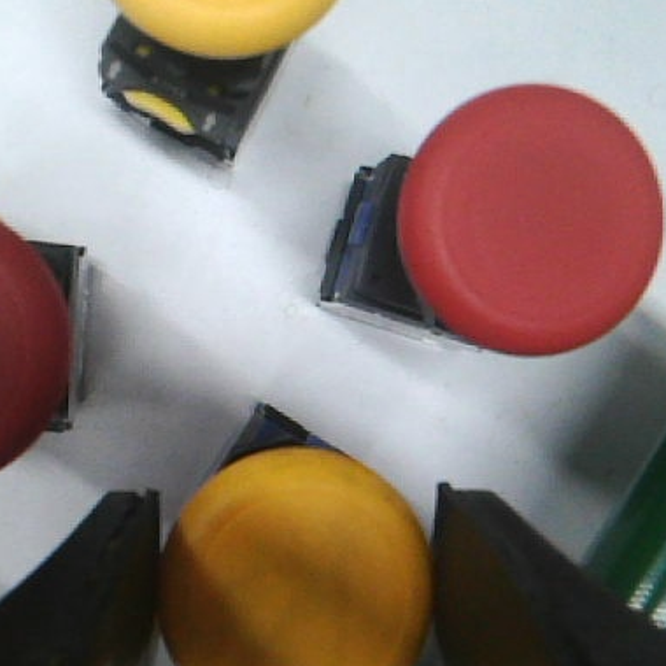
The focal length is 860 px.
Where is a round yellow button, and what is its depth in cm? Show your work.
Location: (298, 565)
Edge pixels: (160, 589), (430, 589)
Size in pixels = 430 - 160 = 270 px
Physical size ~ 3.7 cm
Depth = focal length * physical size / size in pixels = 860 * 3.7 / 270 = 11.8 cm
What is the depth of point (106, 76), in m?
0.15
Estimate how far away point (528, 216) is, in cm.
12.0
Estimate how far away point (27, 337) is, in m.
0.11
